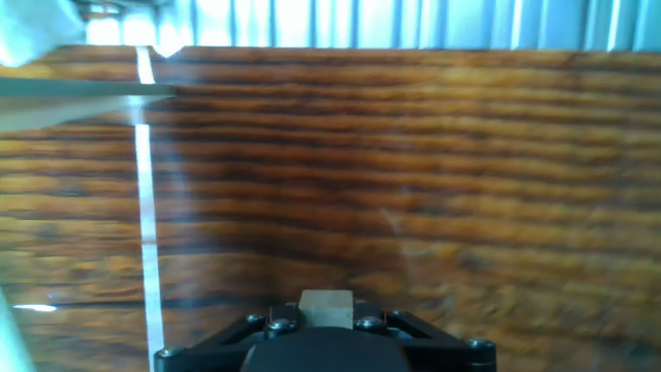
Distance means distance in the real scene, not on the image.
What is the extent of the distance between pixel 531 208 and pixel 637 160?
9.8 centimetres

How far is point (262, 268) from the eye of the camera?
1.645 ft

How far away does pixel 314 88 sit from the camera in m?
0.457

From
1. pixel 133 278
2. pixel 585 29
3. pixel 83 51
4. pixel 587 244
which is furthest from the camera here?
pixel 133 278

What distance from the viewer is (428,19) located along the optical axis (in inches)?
16.84

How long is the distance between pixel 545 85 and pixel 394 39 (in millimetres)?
142

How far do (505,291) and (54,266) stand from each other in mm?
501

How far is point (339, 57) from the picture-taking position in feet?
1.467

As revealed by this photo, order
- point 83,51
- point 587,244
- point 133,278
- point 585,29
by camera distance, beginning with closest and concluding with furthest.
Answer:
point 585,29 → point 587,244 → point 83,51 → point 133,278

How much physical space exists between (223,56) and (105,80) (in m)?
0.133

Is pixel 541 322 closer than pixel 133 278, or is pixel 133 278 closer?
pixel 541 322

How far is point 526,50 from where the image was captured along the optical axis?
41.8cm

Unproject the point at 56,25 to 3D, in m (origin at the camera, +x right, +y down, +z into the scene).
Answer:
(-0.278, -0.157, 0.470)

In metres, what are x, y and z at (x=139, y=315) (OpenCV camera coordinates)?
(-0.222, 0.154, 0.538)

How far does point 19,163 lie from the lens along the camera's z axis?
0.528 metres

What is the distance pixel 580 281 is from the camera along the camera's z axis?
0.446 metres

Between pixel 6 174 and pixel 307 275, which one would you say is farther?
pixel 6 174

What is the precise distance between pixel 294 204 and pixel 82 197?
244mm

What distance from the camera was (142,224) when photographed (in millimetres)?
517

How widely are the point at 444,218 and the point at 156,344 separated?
359mm

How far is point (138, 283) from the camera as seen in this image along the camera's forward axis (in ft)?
1.743

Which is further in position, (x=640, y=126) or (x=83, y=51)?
(x=83, y=51)

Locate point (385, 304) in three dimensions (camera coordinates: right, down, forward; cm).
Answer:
(5.4, 12.7, 48.4)
